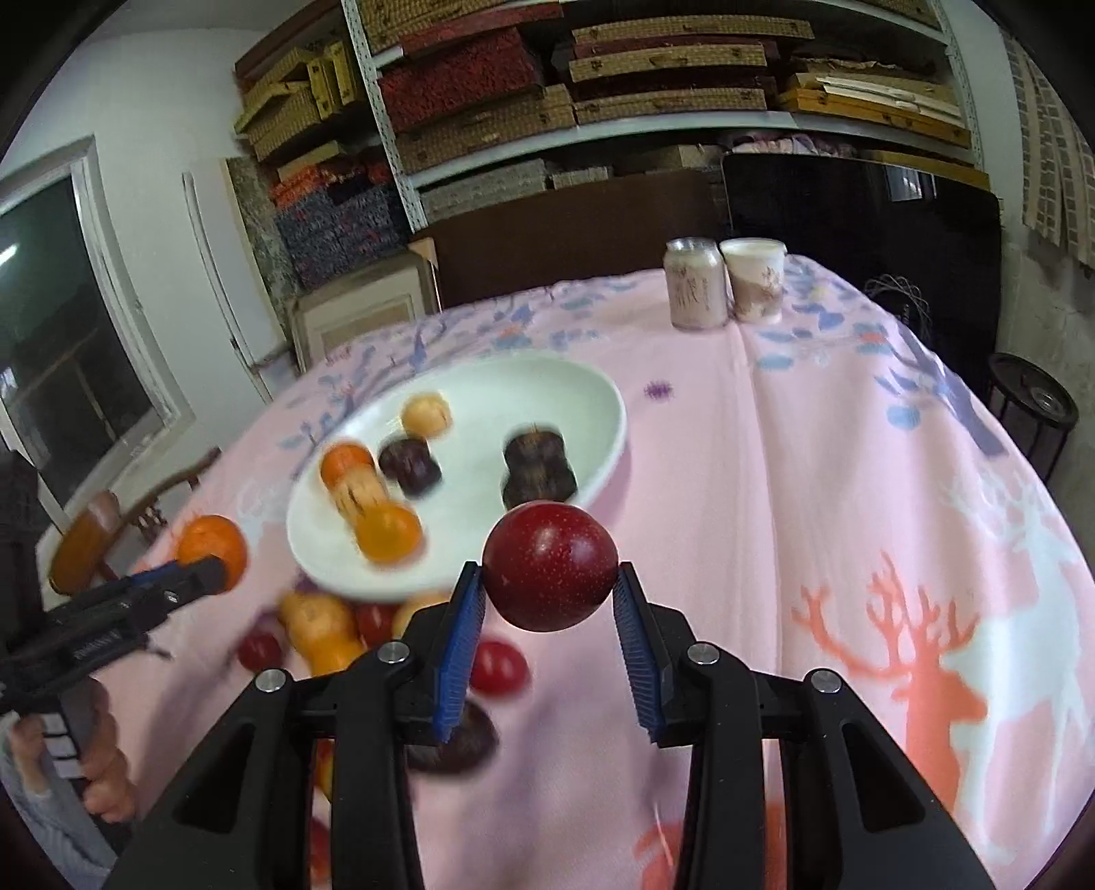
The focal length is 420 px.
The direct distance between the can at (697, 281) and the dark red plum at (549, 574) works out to 374 millimetres.
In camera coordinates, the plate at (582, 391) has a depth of 316 millimetres.
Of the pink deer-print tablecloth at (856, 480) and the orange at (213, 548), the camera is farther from the pink deer-print tablecloth.
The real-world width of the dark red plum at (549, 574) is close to 37 millimetres.
